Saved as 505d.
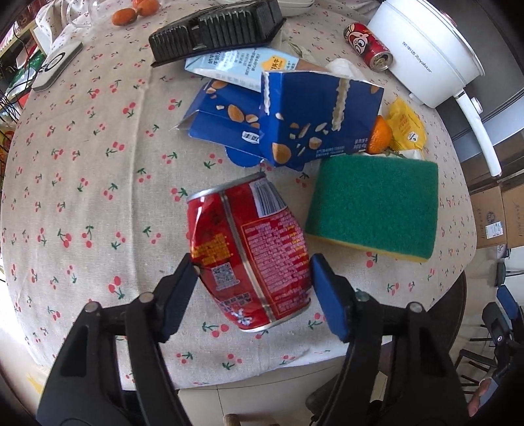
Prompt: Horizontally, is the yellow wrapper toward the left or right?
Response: Right

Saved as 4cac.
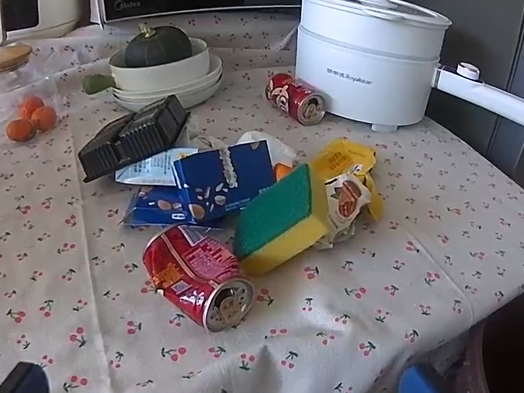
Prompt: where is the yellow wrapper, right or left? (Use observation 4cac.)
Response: Right

